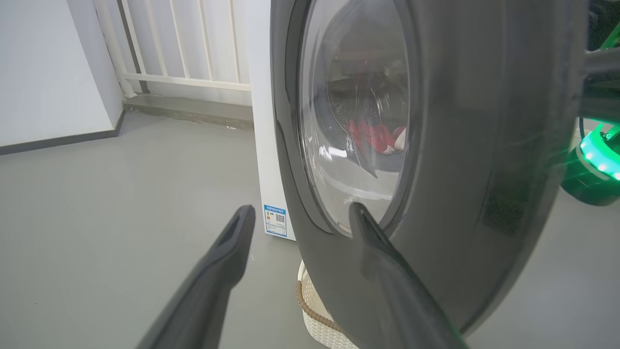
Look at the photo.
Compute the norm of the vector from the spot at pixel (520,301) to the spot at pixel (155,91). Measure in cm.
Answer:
184.0 centimetres
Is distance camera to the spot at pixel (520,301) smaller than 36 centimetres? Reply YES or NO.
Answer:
NO
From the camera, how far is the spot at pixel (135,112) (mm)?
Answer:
1303 millimetres
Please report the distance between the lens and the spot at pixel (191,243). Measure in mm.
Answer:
636 millimetres
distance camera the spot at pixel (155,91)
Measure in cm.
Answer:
133.5 centimetres
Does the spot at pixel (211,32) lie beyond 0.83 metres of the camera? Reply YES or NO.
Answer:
YES
